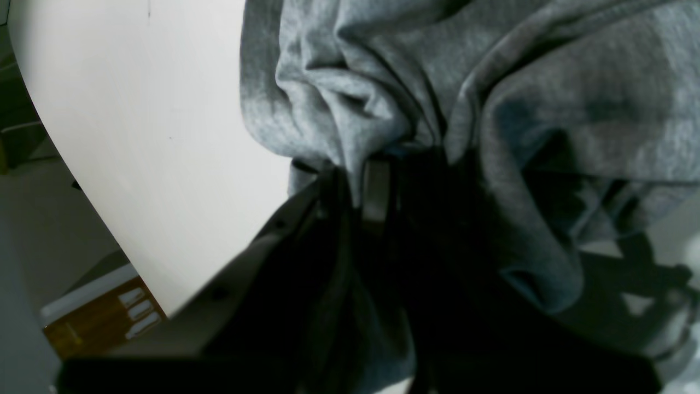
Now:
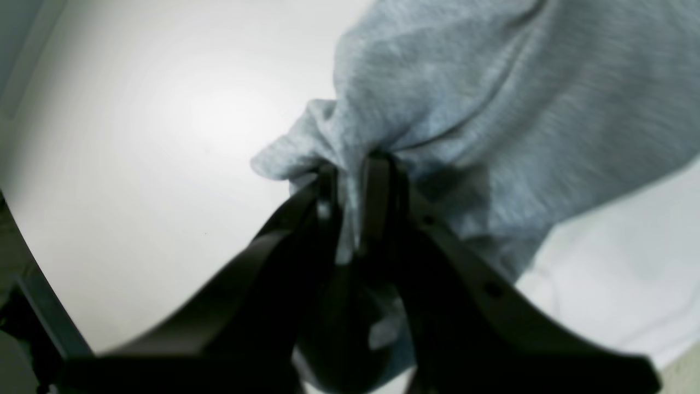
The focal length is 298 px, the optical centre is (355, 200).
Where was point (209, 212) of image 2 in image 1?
[174, 114]
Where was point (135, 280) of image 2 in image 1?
[133, 182]
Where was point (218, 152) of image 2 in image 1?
[165, 24]
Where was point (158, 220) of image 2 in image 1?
[134, 118]
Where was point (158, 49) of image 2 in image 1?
out of view
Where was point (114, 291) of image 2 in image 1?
[121, 189]
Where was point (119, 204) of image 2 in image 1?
[100, 93]
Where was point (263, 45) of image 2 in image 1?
out of view
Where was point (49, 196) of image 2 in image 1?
[51, 78]
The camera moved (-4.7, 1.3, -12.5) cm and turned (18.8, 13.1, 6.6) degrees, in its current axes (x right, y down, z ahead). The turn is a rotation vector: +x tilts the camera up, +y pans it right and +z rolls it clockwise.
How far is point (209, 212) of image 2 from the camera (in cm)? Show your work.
In image 1: (174, 114)
Lens distortion: small
With the camera's turn undone = (174, 114) rotated by (-18.8, -13.1, -6.6) degrees = (67, 237)
Shift in x = 67 - 209 = -142 px
Pixels from centre = 67 - 355 = -288 px
Depth = (focal length * move right - pixels from centre * move ahead) / shift = (298 * (-4.7) - (-288) * (-12.5)) / (-142) = (-1400.6 - 3600) / (-142) = -5000.6 / (-142) = 35.2 cm
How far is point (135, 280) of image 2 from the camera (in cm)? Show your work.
In image 1: (133, 182)
Lens distortion: small
With the camera's turn undone = (133, 182) rotated by (-18.8, -13.1, -6.6) degrees = (-11, 330)
Shift in x = -11 - 135 = -146 px
Pixels from centre = -11 - 355 = -366 px
Depth = (focal length * move right - pixels from centre * move ahead) / shift = (298 * (-4.7) - (-366) * (-12.5)) / (-146) = (-1400.6 - 4575) / (-146) = -5975.6 / (-146) = 40.9 cm
